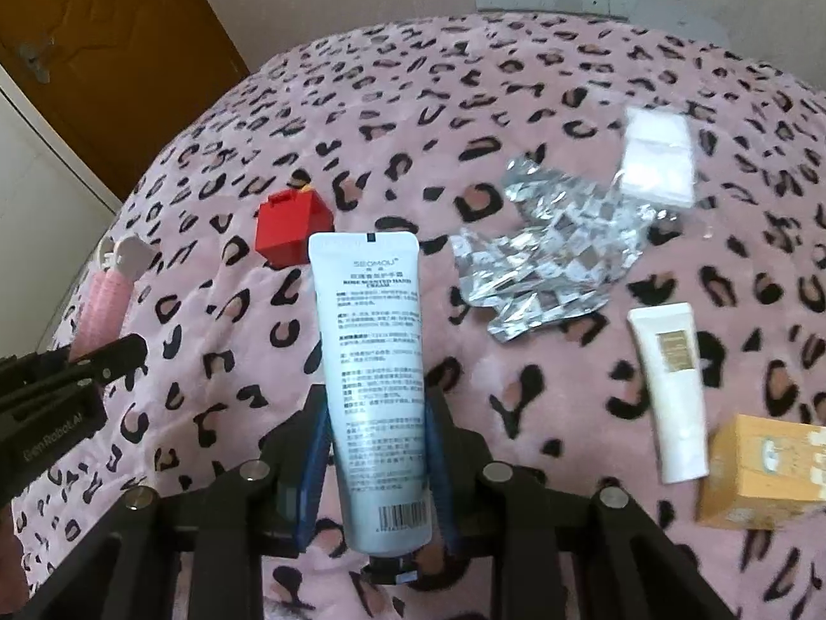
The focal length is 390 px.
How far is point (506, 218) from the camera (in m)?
0.268
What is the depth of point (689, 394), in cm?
15.5
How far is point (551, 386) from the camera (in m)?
0.197
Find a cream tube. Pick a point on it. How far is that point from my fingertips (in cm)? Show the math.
Where the fingertips would meet: at (377, 401), depth ≈ 12.9 cm
Cream tube: at (366, 276), depth ≈ 12.2 cm
Forward = object depth - fingertip depth = 12.2 - 12.9 = -0.7 cm
Right of the fingertips ≈ -0.4 cm
Down from the fingertips ≈ -4.2 cm
Distance = sqrt(forward^2 + right^2 + down^2) = sqrt((-0.7)^2 + (-0.4)^2 + (-4.2)^2) = 4.3 cm
